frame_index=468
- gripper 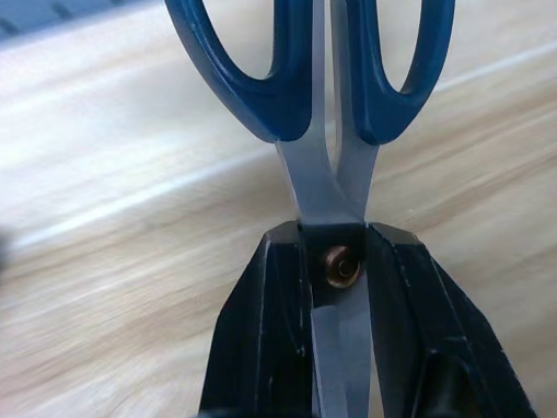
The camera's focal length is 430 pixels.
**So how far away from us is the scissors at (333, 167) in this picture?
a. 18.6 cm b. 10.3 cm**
b

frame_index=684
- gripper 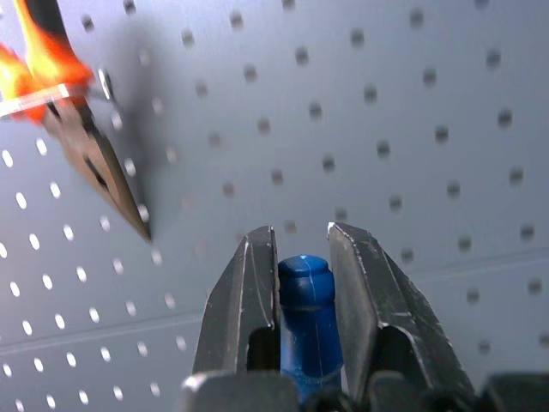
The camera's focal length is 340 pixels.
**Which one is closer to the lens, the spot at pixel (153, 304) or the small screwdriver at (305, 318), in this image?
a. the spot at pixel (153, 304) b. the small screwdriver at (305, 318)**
b

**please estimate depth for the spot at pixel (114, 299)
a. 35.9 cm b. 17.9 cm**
b

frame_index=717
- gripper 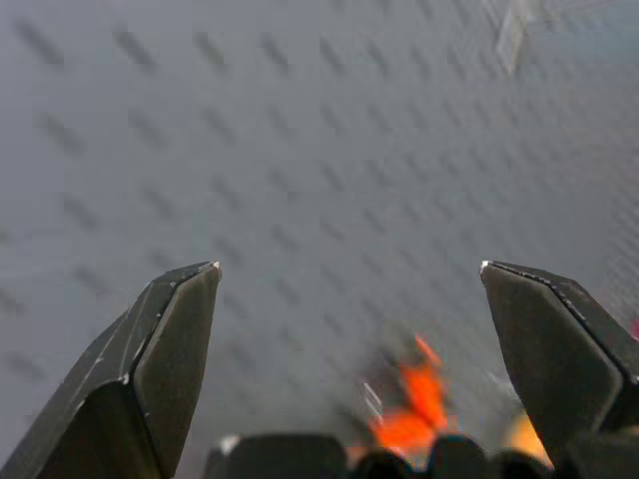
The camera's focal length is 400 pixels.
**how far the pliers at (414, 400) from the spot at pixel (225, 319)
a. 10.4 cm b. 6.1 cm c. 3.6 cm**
a

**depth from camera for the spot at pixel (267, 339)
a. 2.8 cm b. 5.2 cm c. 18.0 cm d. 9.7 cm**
c

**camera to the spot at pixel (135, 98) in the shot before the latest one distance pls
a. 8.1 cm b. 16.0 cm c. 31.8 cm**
b

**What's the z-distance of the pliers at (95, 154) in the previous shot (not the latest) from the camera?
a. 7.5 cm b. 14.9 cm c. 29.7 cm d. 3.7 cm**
b

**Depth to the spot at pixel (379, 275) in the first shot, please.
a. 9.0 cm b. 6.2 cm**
a

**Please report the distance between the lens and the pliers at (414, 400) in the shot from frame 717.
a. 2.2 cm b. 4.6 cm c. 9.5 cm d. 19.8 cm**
d

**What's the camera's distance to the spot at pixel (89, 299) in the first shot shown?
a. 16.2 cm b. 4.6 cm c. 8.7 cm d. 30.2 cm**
a

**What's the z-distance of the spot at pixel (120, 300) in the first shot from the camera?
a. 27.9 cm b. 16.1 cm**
b

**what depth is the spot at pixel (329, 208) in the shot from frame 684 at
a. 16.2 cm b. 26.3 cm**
a

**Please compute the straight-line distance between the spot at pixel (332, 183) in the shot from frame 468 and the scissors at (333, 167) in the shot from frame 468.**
0.8 cm

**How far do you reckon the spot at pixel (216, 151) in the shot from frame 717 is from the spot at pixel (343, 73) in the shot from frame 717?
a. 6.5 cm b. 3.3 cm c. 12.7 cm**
a

